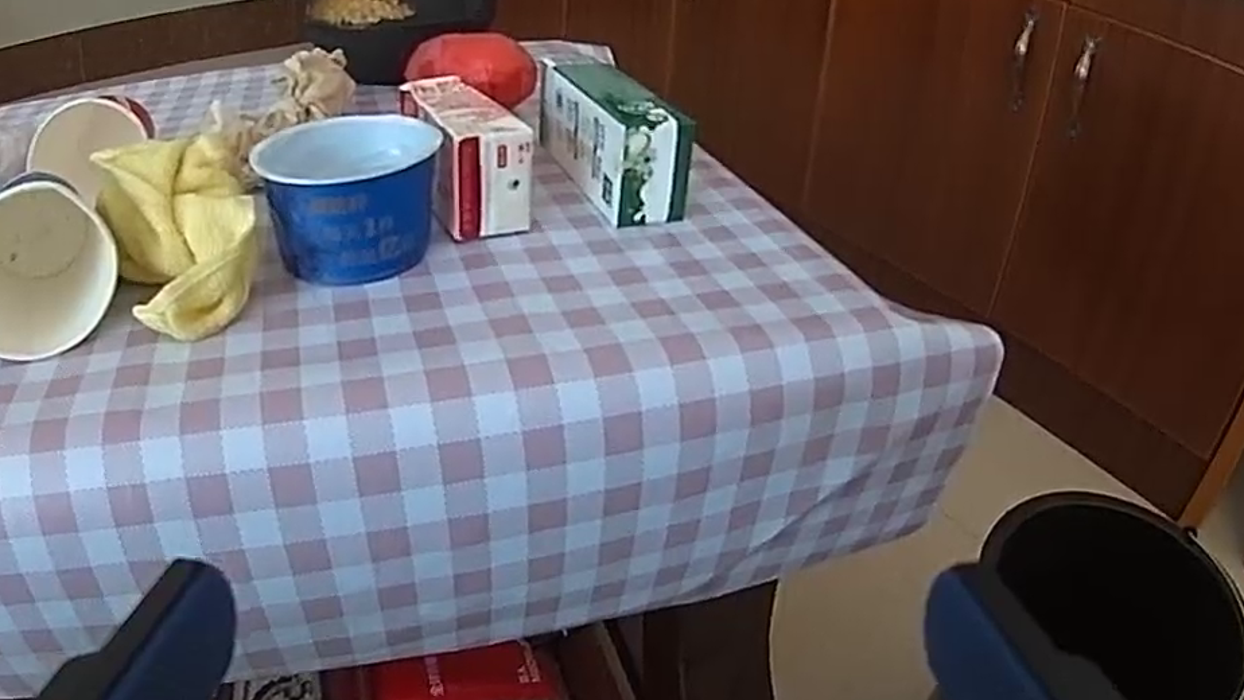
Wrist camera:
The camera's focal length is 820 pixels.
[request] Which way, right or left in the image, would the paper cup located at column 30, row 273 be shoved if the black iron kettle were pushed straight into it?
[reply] Left.
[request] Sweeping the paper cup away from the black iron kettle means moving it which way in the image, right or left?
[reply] Left.
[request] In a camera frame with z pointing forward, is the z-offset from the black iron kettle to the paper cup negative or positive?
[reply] Negative.
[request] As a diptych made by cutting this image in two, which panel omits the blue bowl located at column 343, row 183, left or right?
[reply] Right.
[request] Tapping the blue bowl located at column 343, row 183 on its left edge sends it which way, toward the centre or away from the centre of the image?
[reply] Toward the centre.
